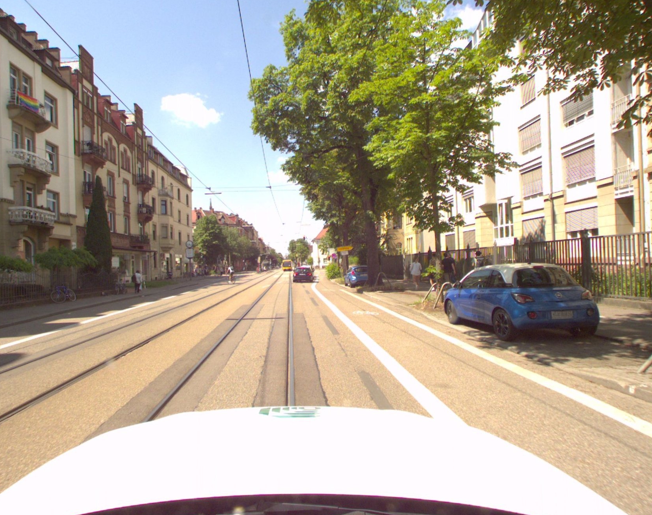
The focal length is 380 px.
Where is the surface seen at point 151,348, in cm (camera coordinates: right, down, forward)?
(-334, 171, 684)

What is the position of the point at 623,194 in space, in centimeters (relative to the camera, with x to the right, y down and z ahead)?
(1301, -273, 1859)

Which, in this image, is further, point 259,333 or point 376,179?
point 376,179

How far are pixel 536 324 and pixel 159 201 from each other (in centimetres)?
4897

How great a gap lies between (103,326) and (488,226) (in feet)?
91.2

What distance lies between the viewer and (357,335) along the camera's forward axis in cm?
821

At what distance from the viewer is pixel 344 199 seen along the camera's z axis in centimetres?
3126

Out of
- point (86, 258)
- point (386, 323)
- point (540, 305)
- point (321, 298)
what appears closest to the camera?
point (540, 305)

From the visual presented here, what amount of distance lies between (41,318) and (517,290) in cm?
1415

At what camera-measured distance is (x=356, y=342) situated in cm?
723

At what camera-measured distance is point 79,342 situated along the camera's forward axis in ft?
25.2

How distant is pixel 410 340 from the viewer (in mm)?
7681

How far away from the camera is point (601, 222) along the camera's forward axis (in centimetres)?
1967

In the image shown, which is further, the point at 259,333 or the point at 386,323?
the point at 386,323

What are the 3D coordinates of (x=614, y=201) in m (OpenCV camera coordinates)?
(12.91, -2.46, 18.94)

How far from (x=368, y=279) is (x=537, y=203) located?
11463 millimetres

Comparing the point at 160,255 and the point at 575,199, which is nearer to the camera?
the point at 575,199

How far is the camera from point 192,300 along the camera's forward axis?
58.3 feet

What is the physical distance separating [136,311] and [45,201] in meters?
18.0

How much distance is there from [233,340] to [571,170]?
21370mm

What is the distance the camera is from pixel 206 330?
28.9 feet

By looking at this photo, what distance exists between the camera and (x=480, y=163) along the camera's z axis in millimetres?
11747

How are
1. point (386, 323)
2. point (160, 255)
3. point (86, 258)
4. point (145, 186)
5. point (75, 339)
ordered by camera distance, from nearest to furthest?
point (75, 339) → point (386, 323) → point (86, 258) → point (145, 186) → point (160, 255)
